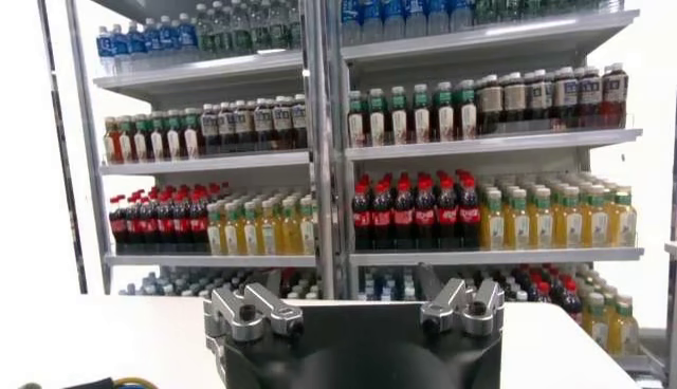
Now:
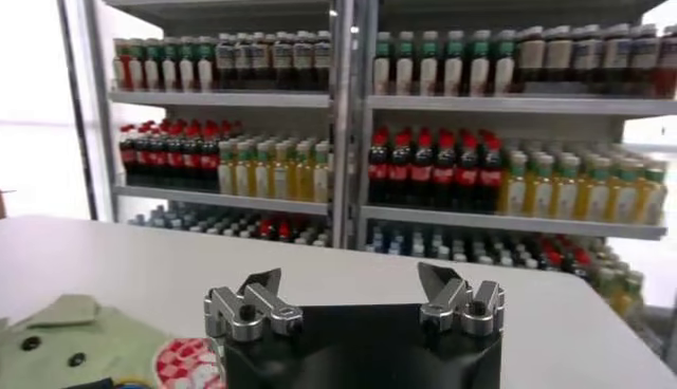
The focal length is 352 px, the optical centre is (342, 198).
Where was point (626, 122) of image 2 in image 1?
[590, 151]
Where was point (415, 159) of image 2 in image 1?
[396, 203]
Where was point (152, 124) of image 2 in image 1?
[142, 192]
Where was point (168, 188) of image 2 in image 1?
[159, 254]
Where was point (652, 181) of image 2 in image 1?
[620, 204]
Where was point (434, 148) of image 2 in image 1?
[413, 192]
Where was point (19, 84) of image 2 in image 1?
[12, 165]
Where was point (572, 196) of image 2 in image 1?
[550, 225]
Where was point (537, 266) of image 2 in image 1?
[528, 298]
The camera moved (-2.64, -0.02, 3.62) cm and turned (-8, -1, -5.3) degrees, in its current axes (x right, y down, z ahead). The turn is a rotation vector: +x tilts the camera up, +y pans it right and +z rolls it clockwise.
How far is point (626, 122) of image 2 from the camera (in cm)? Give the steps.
Match in image 1: (590, 151)
Lens distortion: small
Without the rotation = (590, 151) rotated by (8, 1, 5.3) degrees = (611, 123)
Disparity in x = 611 - 626 = -15 px
Pixels from centre = 611 - 342 = 269 px
Depth = (focal length * move right - pixels from centre * move ahead) / disparity = (352 * (-2.64) - 269 * 3.62) / (-15) = (-929.28 - 973.78) / (-15) = -1903.06 / (-15) = 126.9 cm
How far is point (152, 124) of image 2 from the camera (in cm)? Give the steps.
Match in image 1: (142, 192)
Lens distortion: small
Without the rotation = (142, 192) rotated by (8, 1, 5.3) degrees = (151, 124)
Disparity in x = 151 - 152 = -1 px, too small to triangulate
Estimated depth: about 143.1 cm
